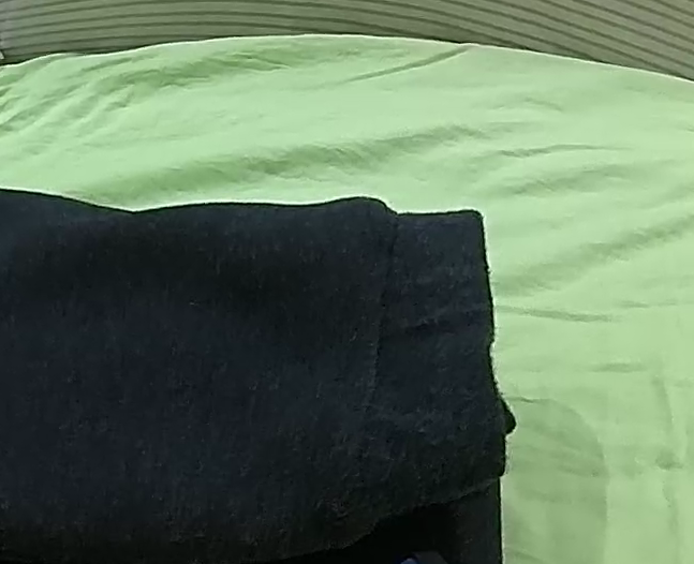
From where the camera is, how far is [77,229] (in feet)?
0.655

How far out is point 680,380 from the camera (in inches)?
9.54

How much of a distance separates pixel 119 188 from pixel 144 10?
0.785ft

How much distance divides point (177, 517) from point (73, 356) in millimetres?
60

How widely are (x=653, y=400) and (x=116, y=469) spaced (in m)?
0.197

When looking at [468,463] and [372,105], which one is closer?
[468,463]

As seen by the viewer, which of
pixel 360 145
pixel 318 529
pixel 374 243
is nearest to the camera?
pixel 318 529

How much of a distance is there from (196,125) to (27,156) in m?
0.125

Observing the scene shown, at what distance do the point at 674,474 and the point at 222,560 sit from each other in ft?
0.525

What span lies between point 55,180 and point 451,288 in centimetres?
30.0

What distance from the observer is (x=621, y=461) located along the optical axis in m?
0.211

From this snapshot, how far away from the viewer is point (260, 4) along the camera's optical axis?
1.639 feet

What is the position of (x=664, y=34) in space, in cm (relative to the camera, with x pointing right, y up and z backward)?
(25.9, 19.4, -45.0)

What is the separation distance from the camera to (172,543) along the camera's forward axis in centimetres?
13.2

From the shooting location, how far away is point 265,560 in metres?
0.133

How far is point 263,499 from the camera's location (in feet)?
0.446

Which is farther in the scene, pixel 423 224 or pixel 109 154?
pixel 109 154

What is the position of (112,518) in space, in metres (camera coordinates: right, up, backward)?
(-0.051, -0.053, -0.133)

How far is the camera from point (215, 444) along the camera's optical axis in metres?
0.147

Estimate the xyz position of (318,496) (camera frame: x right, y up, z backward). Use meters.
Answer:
(-0.005, -0.045, -0.135)

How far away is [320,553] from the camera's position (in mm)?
144

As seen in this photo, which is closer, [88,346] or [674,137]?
[88,346]

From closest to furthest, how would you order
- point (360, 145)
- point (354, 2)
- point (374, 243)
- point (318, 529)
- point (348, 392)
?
point (318, 529)
point (348, 392)
point (374, 243)
point (360, 145)
point (354, 2)
